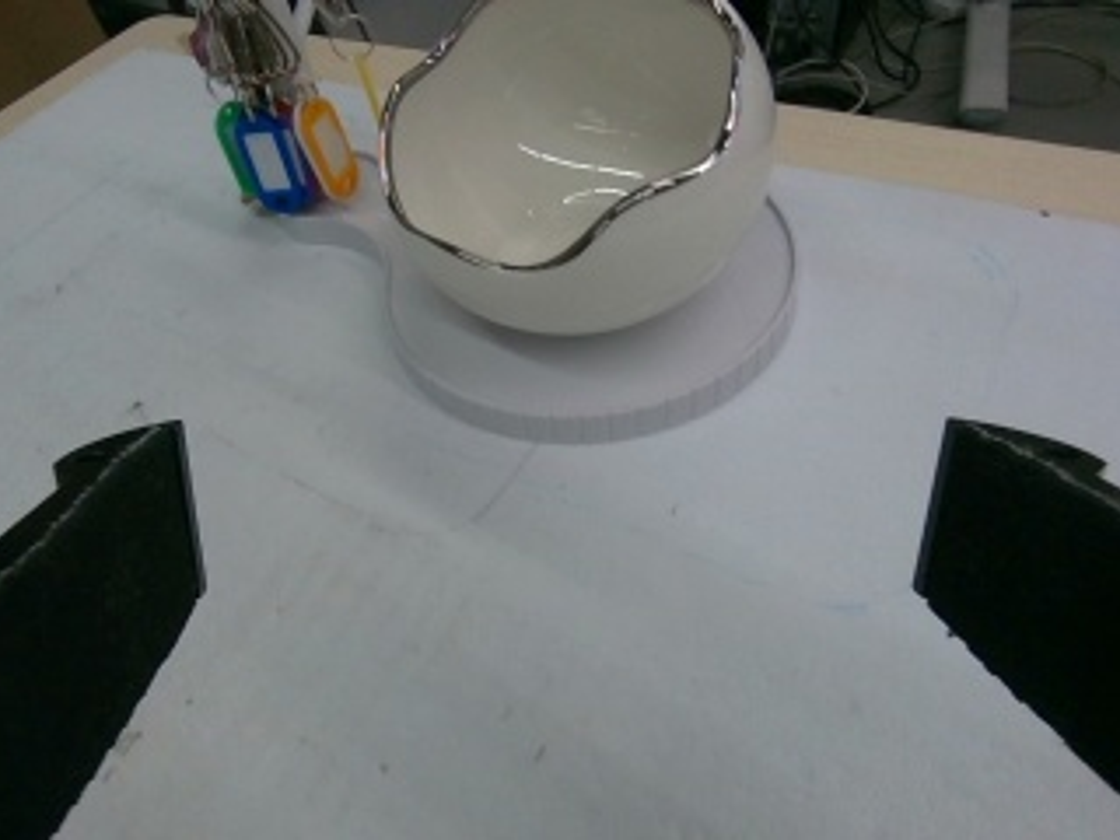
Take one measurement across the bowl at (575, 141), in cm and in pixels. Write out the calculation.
True size: about 12.8 cm
Edges: (383, 168), (768, 168)
Size in the image = 768 - 383 = 385 px
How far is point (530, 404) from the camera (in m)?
0.271
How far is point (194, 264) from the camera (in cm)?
38.4
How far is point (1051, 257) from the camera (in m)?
0.288
